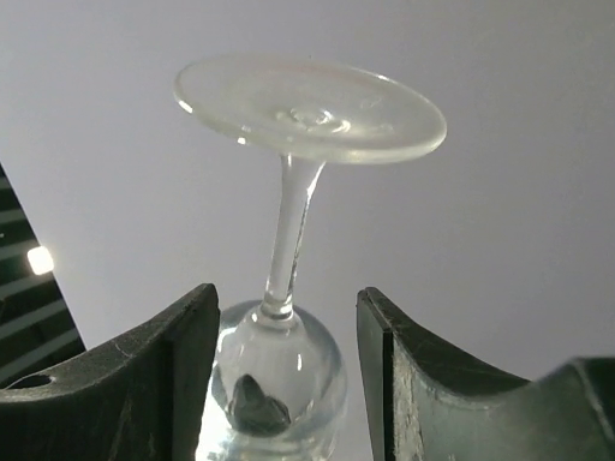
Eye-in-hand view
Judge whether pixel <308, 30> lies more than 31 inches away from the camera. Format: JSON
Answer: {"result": false}
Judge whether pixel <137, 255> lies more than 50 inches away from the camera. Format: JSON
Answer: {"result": false}
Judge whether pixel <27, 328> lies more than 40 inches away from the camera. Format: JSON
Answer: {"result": true}
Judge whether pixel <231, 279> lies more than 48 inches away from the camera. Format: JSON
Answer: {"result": false}
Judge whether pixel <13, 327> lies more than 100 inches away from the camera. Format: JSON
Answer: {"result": false}
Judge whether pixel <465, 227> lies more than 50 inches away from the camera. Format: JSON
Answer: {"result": false}
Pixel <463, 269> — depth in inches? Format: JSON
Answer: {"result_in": 21.8}
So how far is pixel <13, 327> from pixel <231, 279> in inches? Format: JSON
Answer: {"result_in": 70.5}
